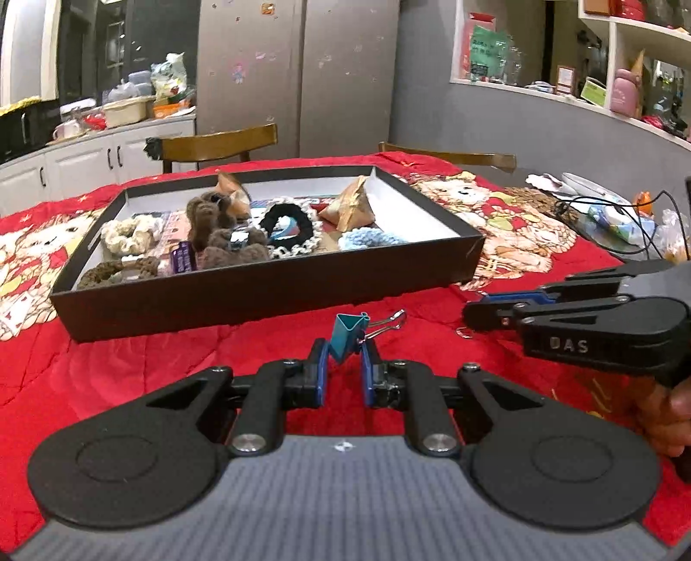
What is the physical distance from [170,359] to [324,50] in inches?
56.57

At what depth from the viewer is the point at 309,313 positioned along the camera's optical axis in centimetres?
20.8

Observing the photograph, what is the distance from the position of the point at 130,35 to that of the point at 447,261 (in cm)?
229.7

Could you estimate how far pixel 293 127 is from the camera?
1.314 meters

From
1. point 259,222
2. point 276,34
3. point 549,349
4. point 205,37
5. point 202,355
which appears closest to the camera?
point 549,349

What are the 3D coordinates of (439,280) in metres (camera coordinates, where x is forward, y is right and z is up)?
(0.238, 0.070, -0.007)

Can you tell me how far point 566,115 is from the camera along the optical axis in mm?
748

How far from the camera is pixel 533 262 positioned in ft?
0.961

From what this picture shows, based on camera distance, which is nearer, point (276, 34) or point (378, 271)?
point (378, 271)

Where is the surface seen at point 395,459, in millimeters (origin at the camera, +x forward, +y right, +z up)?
(55, 10, -37)

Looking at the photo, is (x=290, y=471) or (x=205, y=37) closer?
(x=290, y=471)

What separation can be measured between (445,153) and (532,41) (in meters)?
1.564

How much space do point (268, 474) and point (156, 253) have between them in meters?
0.260

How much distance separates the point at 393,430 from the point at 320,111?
1.432 m

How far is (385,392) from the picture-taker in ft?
0.321

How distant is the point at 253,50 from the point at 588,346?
142.2 centimetres

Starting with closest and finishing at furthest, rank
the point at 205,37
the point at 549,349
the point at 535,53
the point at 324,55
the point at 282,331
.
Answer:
the point at 549,349 < the point at 282,331 < the point at 205,37 < the point at 324,55 < the point at 535,53

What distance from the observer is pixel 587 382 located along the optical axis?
0.156 metres

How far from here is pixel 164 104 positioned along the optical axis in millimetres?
1416

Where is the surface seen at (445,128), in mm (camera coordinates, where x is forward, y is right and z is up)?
(1263, 428, 619)

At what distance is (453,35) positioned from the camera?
41.47 inches

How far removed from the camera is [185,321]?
0.182m
